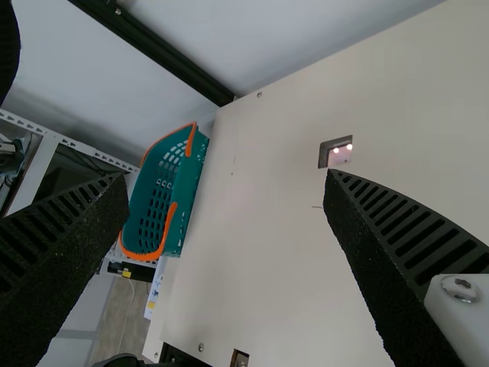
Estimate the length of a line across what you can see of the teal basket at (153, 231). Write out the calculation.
Actual span ≈ 38.6 cm
Edges: (145, 261), (179, 129)
Span in the image = √((179 - 145)² + (261 - 129)²) = 136 px
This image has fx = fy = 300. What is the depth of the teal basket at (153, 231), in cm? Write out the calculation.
Distance = focal length × actual span / span in the image = 300 × 38.6 / 136 = 85.1 cm
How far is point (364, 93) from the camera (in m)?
0.500
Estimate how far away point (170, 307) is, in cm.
67.4
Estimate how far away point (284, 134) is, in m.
0.610
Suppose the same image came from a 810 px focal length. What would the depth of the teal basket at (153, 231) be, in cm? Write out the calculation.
Distance = focal length × actual span / span in the image = 810 × 38.6 / 136 = 229.9 cm
